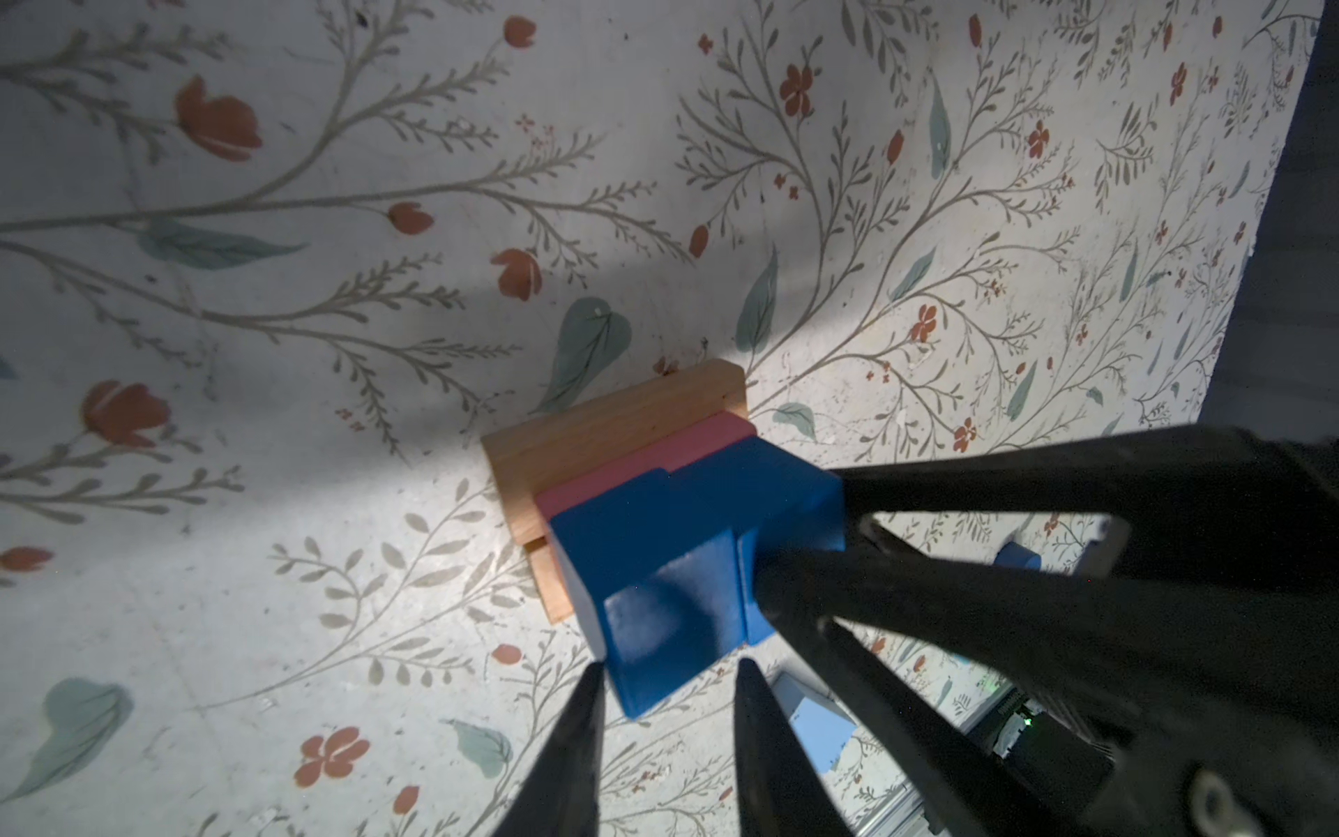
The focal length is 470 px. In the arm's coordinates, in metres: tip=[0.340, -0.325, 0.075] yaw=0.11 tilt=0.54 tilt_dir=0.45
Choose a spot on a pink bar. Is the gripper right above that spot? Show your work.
Pink bar: at (718, 431)
Where the gripper would land: (666, 691)
Gap right in the image: about 0.036 m
Gap up in the image: about 0.035 m
Image right, in the arm's axes = (cos(yaw), sin(yaw)) = (cos(0.11), sin(0.11)) = (0.994, 0.110)
Image up, in the arm's axes = (-sin(yaw), cos(yaw)) = (-0.110, 0.994)
Move = gap right * image right + gap up * image up = 0.036 * (0.994, 0.110) + 0.035 * (-0.110, 0.994) = (0.032, 0.039) m
Goal = tip + move = (0.340, -0.325) + (0.032, 0.039) = (0.372, -0.286) m
Length of the move = sqrt(0.032^2 + 0.039^2) = 0.050 m
Lined up (within 0.02 m)? 0.050 >= 0.02, so no
